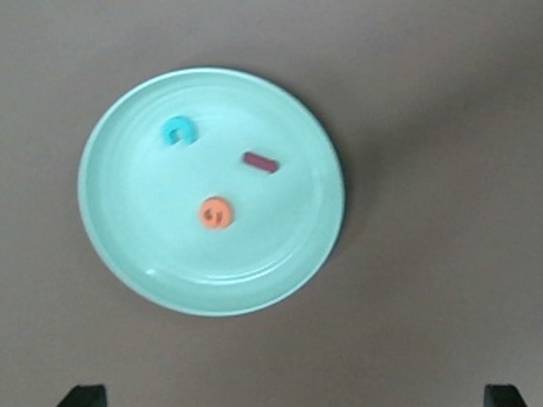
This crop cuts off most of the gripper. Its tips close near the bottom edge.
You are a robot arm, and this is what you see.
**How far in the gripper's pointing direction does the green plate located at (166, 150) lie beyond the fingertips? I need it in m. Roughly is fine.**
0.33 m

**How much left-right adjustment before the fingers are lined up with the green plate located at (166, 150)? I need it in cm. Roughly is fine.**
Left by 12 cm

